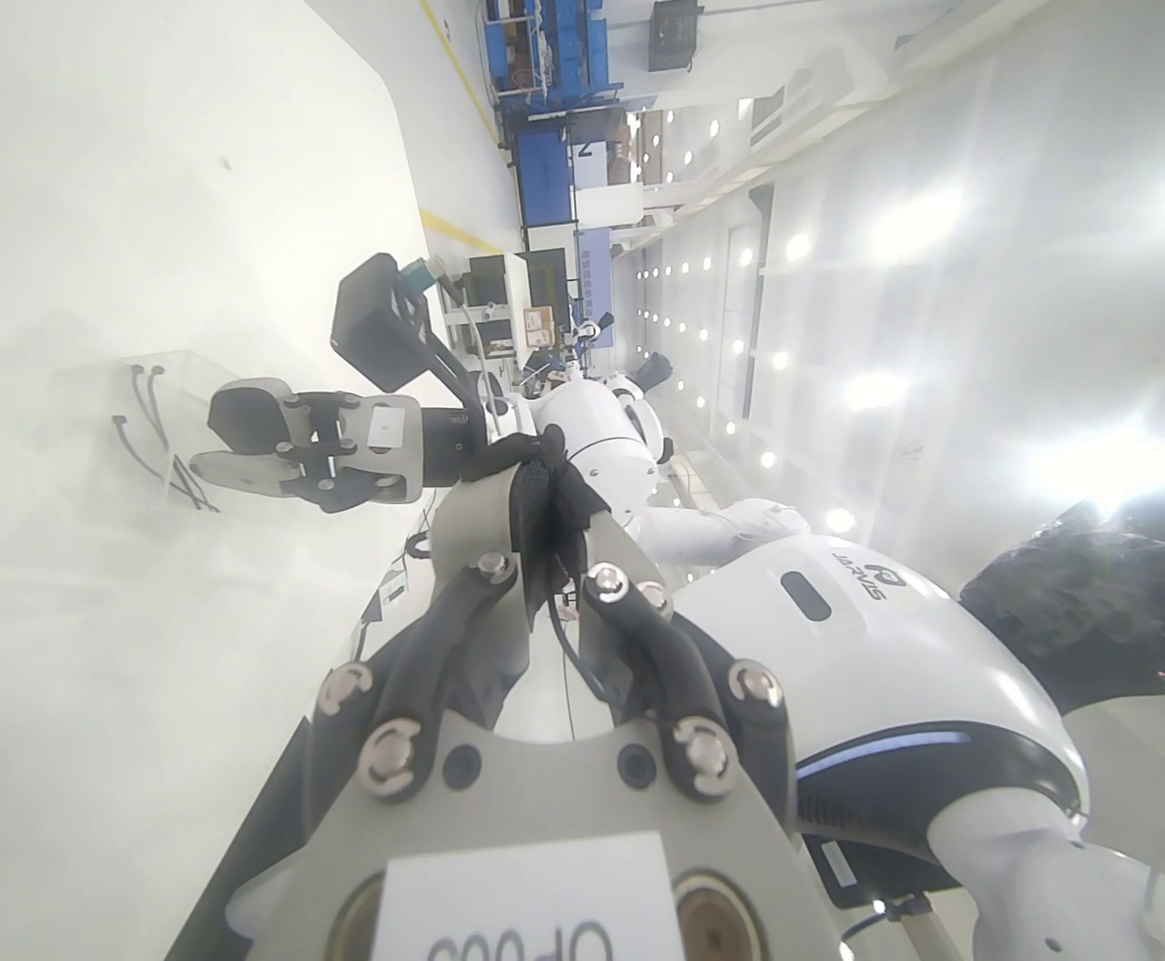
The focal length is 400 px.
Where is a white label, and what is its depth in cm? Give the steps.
Position in the image: (596, 899)
Edges: (383, 896), (672, 896)
Apparent size = 672 - 383 = 289 px
Real size ≈ 3.2 cm
Distance from the camera = focal length · real size / apparent size = 400 · 3.2 / 289 = 4.4 cm
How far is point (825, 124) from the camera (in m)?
4.267
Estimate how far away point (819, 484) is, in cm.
510.5
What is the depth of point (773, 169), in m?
5.301
